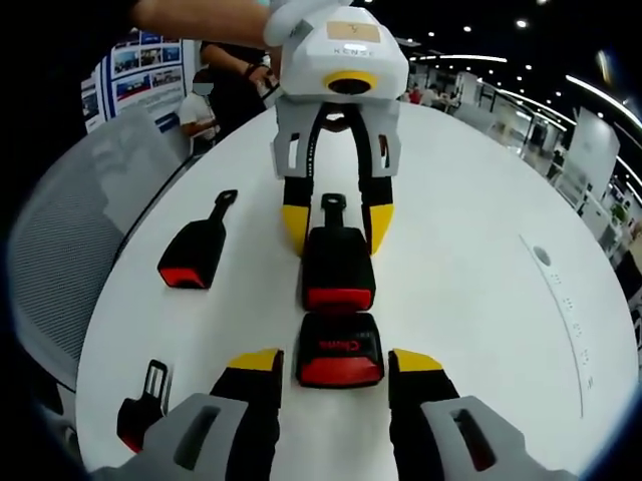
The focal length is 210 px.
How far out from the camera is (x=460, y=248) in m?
0.211

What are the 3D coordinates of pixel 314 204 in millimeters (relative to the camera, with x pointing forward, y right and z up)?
(254, -17, 53)

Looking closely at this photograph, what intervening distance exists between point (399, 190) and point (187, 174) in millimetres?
387

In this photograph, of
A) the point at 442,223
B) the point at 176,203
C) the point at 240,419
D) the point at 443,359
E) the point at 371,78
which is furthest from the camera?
the point at 176,203

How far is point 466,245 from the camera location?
0.706ft

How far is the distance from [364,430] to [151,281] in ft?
0.779

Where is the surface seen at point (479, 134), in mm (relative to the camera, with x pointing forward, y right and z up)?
(761, 765, 579)

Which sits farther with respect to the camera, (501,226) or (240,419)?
(501,226)

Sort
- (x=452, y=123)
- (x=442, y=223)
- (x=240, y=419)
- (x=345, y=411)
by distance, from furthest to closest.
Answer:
1. (x=452, y=123)
2. (x=442, y=223)
3. (x=345, y=411)
4. (x=240, y=419)

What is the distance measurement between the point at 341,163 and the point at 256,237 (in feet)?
0.676

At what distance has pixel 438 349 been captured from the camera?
0.447 ft

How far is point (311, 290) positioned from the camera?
0.143 metres

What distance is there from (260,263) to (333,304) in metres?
0.083

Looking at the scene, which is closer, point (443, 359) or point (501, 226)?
point (443, 359)

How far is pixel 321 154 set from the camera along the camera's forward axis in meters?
0.365

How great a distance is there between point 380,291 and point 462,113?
5.563 ft

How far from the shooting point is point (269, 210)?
0.245 meters

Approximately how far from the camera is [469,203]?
0.278 metres

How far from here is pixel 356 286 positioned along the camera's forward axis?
0.143 m

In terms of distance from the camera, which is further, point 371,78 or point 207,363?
point 207,363

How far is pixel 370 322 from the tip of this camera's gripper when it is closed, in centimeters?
2.7

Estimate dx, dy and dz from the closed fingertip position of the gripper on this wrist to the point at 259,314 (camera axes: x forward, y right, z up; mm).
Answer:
(31, -59, 10)

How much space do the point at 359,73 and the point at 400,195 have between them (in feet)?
0.692

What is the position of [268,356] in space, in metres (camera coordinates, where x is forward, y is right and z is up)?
(0.090, -0.029, -0.052)

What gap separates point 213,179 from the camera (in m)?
0.307

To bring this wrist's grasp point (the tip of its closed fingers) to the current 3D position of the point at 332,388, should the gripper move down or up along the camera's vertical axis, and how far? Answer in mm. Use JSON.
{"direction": "down", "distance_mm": 28}

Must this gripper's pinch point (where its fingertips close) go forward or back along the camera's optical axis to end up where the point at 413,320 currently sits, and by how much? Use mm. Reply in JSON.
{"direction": "forward", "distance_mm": 30}
